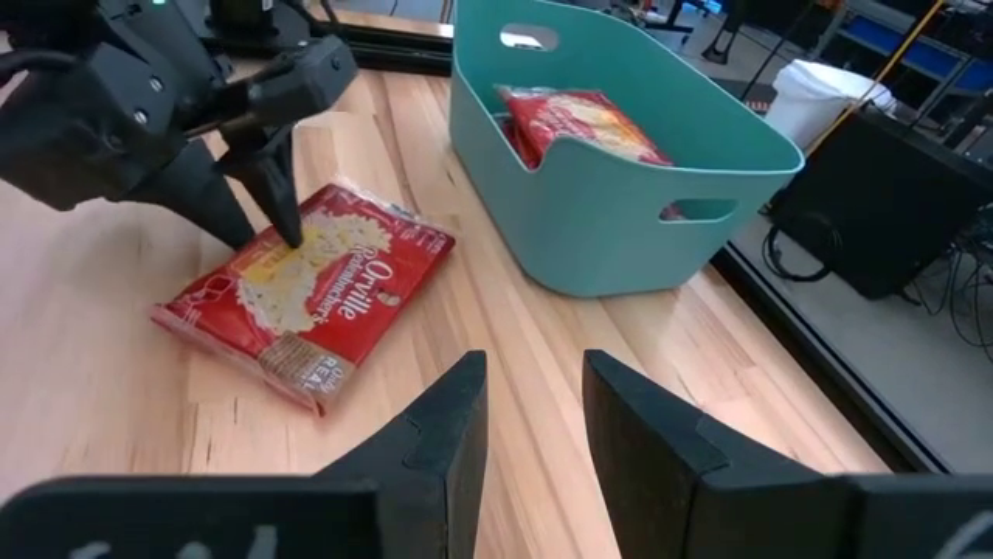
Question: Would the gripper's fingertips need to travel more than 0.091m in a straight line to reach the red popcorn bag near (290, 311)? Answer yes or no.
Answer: Yes.

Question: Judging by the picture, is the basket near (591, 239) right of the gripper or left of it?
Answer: right

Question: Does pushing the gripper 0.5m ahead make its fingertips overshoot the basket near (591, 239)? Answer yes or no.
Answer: Yes.

